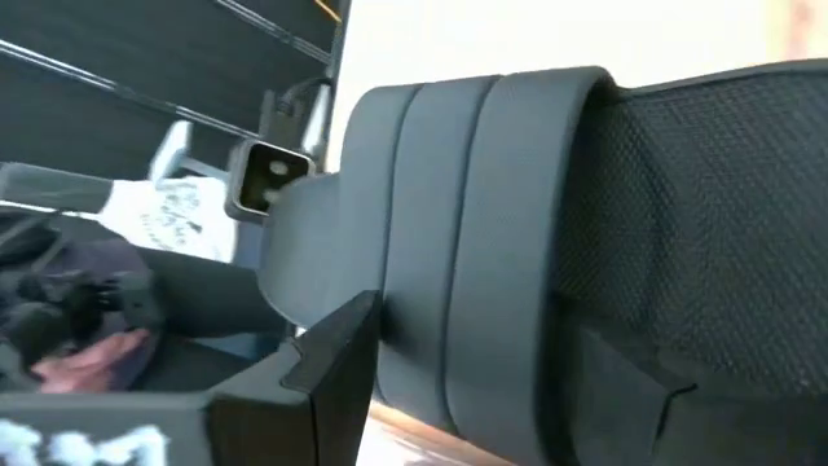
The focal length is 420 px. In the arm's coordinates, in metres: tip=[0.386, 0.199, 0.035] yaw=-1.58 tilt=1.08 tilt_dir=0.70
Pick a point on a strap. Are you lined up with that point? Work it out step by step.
Strap: pixel (519, 246)
Spot straight below the gripper: (456, 305)
Offset right in the image ≈ 0.029 m
Offset up in the image ≈ 0.005 m
Image right, in the arm's axes = (cos(yaw), sin(yaw)) = (cos(-1.58), sin(-1.58)) = (-0.009, -1.000)
Image up, in the arm's axes = (-sin(yaw), cos(yaw)) = (1.000, -0.009)
Move = offset right * image right + offset up * image up = 0.029 * (-0.009, -1.000) + 0.005 * (1.000, -0.009) = (0.005, -0.029) m
New position = tip + move = (0.386, 0.199) + (0.005, -0.029) = (0.391, 0.170) m
Length of the move = sqrt(0.005^2 + (-0.029)^2) = 0.029 m
Lined up (within 0.02 m)? 0.029 >= 0.02, so no
